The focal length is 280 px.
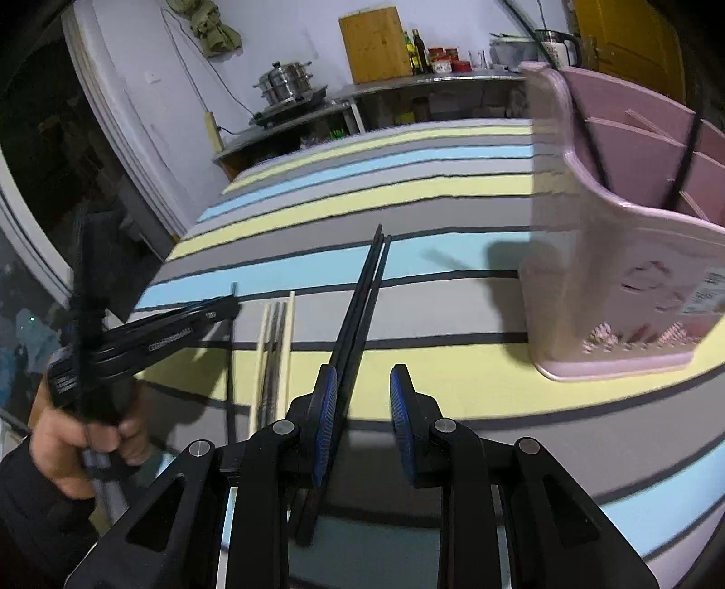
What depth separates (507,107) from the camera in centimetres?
102.1

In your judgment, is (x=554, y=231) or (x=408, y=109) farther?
(x=408, y=109)

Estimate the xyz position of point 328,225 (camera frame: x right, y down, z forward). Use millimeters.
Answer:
(-33, -82, 281)

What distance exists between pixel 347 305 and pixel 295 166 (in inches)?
14.88

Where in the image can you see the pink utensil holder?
(603, 289)

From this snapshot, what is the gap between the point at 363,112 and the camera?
3.454ft

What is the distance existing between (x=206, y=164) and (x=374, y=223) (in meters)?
1.29

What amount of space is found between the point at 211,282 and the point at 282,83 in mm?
1221

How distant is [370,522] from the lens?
107 mm

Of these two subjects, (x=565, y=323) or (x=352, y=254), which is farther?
(x=352, y=254)

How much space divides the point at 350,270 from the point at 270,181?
331 millimetres

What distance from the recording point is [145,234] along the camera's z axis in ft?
5.20

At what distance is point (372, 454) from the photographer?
0.13 metres

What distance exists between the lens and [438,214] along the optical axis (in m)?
0.24

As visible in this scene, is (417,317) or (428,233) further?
(428,233)

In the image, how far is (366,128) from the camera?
3.529 feet

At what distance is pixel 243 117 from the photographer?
128.4cm

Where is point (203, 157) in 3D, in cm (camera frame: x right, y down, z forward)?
(-76.5, -72.0, 107.3)
